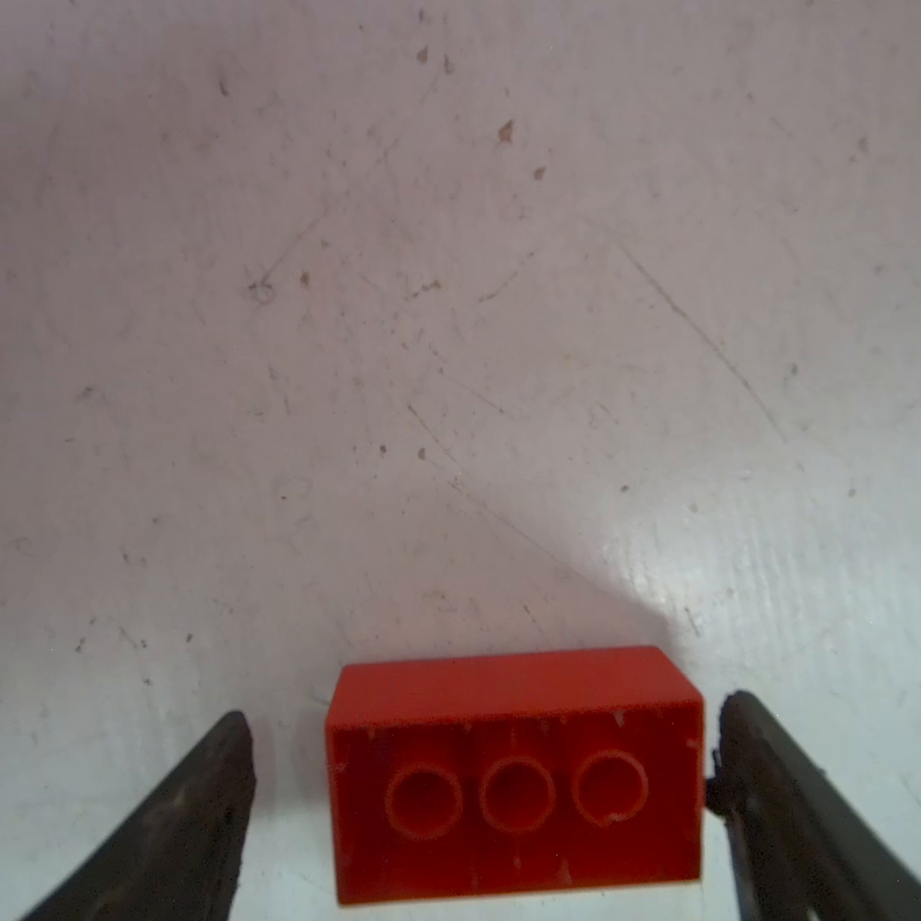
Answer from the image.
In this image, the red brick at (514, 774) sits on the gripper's right.
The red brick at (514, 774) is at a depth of nine centimetres.
